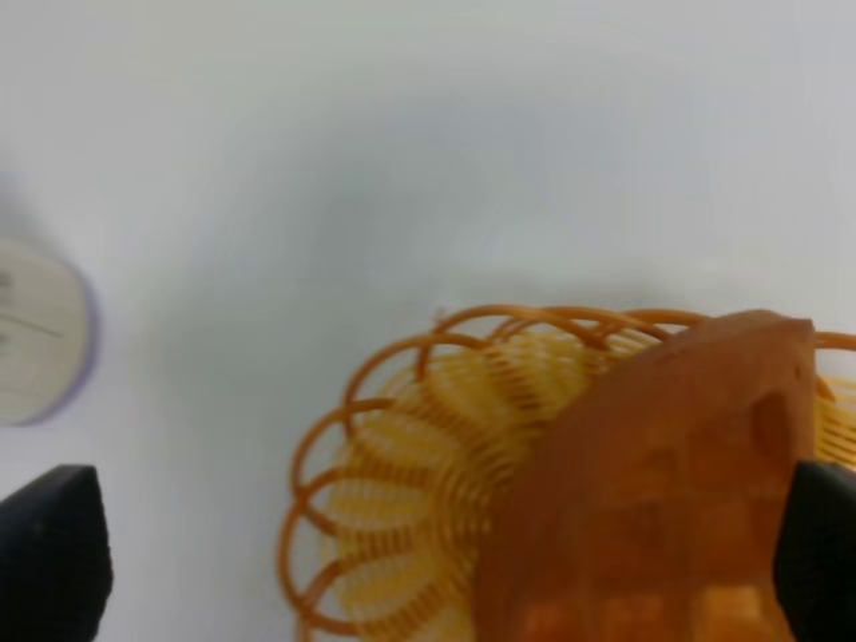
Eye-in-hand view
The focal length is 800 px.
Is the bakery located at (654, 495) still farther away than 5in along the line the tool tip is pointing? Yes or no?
No
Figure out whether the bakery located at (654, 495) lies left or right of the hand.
Right
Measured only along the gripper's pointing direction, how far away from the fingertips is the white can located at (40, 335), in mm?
164mm
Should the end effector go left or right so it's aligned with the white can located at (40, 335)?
Left
